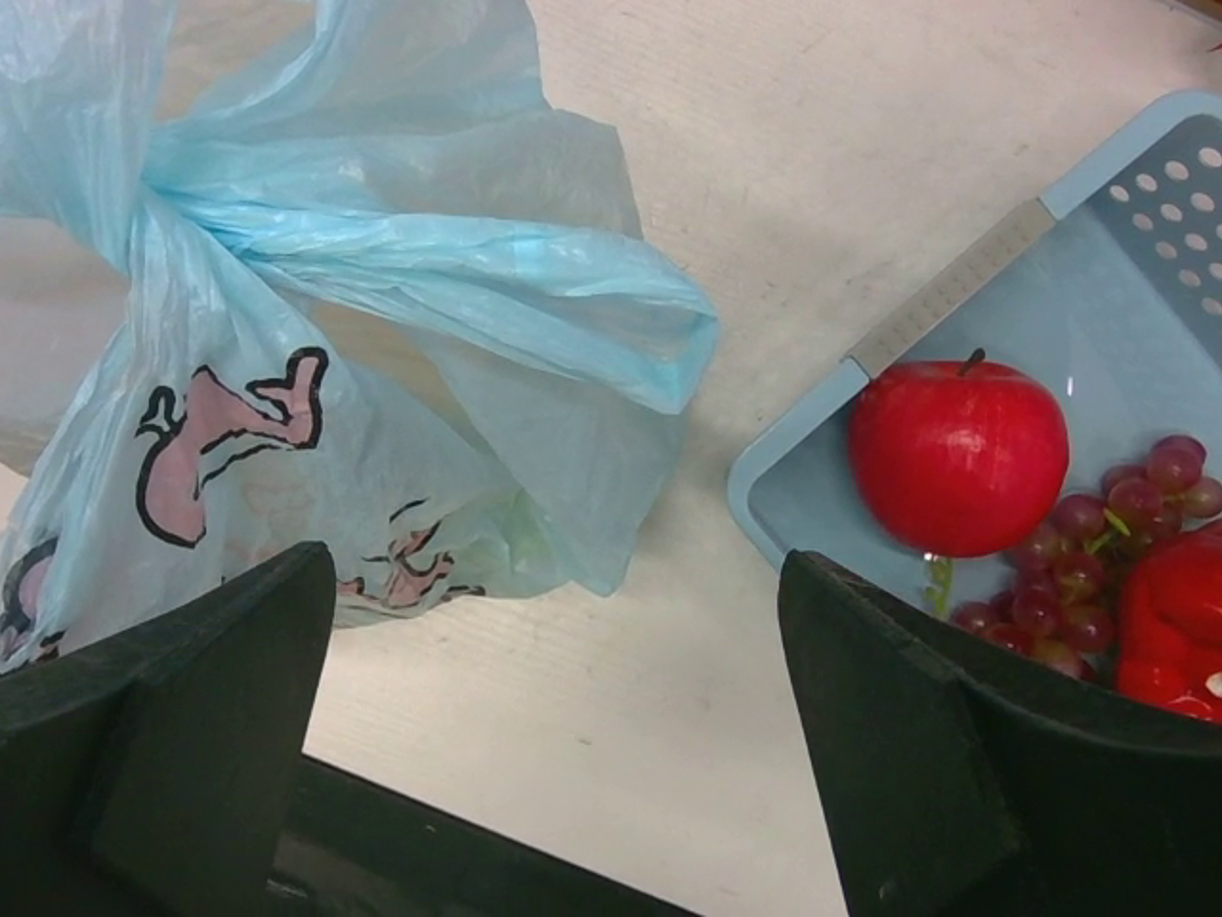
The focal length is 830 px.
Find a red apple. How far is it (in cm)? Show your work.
Location: (955, 428)
Opposite edges: (944, 362), (977, 556)
Apparent size = √((977 − 944)² + (556 − 362)²) = 197 px
Physical size ≈ 7.3 cm
Depth = focal length × physical size / apparent size = 830 × 7.3 / 197 = 30.8 cm
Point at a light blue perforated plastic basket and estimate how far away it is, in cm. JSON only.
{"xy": [1163, 287], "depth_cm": 34.4}
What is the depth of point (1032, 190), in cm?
35.1
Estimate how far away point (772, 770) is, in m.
0.38
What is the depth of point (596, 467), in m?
0.25
